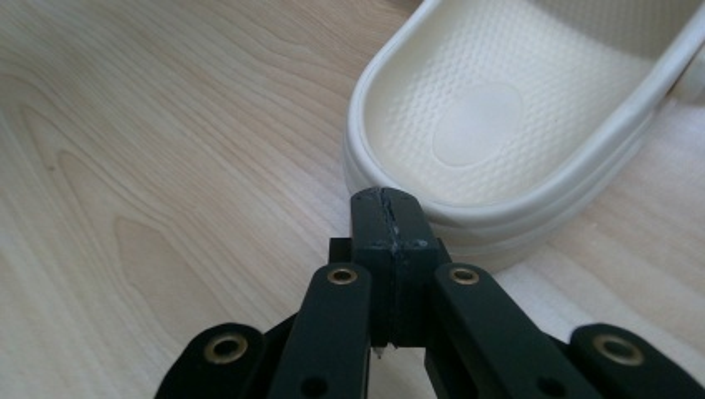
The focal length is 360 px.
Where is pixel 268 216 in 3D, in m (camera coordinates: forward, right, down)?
(0.159, -0.037, 0.008)

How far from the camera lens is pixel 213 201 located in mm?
166

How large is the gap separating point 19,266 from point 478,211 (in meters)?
0.198

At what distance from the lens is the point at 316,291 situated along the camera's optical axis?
68 millimetres

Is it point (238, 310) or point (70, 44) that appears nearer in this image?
point (238, 310)

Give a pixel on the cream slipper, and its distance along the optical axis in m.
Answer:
(499, 107), 0.161 m

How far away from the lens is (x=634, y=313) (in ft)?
0.417

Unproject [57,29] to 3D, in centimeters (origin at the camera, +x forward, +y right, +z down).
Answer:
(23.2, -19.1, -11.0)

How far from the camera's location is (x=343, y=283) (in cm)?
7.1

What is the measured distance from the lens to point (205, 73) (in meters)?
0.201

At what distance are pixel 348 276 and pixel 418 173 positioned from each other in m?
0.082

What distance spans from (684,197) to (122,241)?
0.237 meters

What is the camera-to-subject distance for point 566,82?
0.531 ft

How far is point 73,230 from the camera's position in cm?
16.8

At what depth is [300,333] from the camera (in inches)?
2.24

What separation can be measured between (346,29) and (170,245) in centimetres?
14.6

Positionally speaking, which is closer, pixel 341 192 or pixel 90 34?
pixel 341 192

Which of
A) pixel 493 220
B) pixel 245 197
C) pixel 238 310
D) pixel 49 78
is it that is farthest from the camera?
pixel 49 78
